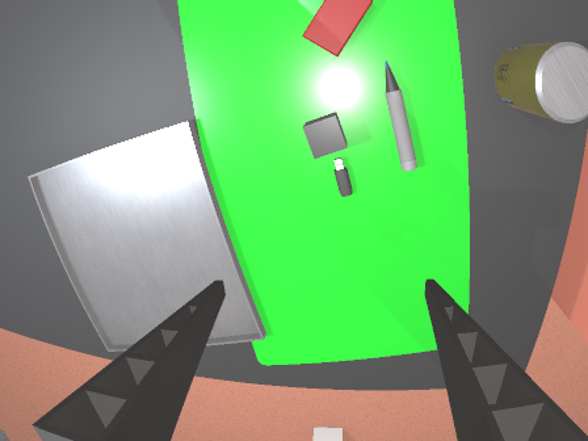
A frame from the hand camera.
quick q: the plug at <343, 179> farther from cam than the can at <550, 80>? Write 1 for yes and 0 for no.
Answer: 1
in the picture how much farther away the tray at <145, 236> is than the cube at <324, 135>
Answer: about 110 millimeters
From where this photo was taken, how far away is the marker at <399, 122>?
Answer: about 390 millimeters
